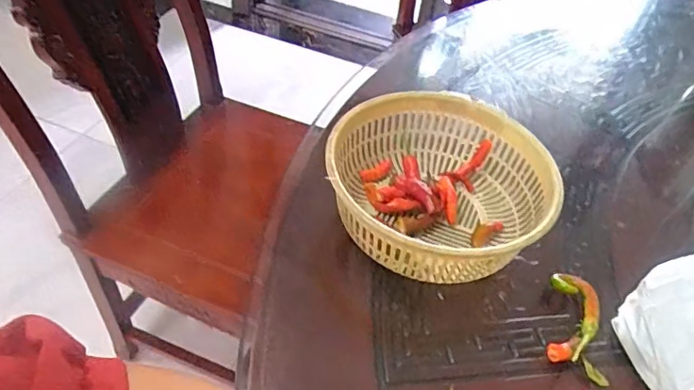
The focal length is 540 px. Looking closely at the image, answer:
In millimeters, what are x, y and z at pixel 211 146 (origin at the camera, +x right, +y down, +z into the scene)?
(-269, -96, 1063)

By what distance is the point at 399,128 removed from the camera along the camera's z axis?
0.535 m

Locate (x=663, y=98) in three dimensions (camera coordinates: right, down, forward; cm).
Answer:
(41.1, -12.6, 69.6)

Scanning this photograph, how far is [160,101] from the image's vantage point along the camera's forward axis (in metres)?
1.026

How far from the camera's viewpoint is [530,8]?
0.823 meters

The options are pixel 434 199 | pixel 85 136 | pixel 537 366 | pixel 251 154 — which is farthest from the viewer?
pixel 85 136

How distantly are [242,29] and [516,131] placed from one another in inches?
74.96

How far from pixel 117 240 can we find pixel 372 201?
22.10 inches

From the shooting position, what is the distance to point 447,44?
0.730 metres

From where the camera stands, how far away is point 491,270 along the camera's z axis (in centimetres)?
43.6

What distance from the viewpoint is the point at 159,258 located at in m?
0.885

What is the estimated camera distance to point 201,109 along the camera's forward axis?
1.119 m

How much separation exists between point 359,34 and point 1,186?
1.442 meters

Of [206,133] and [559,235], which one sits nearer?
[559,235]

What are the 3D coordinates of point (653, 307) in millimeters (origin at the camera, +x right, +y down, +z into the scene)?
(223, 82, 389)

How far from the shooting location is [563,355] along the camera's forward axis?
407mm

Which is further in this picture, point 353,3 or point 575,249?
point 353,3

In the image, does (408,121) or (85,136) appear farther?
(85,136)

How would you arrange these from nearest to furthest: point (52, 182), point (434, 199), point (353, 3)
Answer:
point (434, 199) → point (52, 182) → point (353, 3)

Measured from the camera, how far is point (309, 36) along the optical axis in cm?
228.2

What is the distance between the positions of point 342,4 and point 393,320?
92.96 inches

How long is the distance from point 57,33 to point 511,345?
28.71 inches

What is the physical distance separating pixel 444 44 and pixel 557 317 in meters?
0.424
